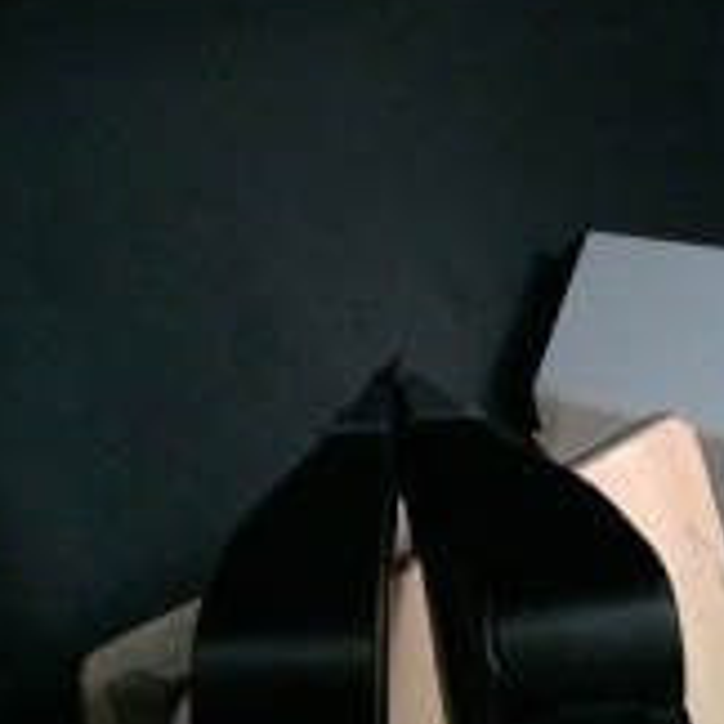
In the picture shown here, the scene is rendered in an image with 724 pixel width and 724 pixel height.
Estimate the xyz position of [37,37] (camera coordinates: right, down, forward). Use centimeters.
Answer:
(-8.9, -6.7, 19.0)

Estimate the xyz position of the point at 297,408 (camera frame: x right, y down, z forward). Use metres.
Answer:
(-0.020, 0.010, 0.215)

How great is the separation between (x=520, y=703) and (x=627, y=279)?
0.210m

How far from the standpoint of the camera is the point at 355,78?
9.45 inches

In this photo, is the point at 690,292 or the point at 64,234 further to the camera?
the point at 690,292

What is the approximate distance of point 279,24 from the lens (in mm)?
227

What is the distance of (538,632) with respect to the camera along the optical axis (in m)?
0.073

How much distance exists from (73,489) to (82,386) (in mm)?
20

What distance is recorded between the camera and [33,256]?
7.25 inches

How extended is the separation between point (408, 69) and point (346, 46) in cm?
2.6

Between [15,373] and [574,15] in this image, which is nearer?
[15,373]

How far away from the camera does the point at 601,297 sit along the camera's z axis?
0.258 metres

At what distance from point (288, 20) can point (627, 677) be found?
0.198 metres

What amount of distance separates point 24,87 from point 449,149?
142 millimetres

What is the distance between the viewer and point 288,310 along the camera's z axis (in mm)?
218

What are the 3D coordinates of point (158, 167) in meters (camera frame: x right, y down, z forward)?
(-0.059, -0.043, 0.203)

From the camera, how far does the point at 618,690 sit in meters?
0.073

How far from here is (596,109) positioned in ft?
0.985

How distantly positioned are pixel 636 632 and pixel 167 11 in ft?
0.626

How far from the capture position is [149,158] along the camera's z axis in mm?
202
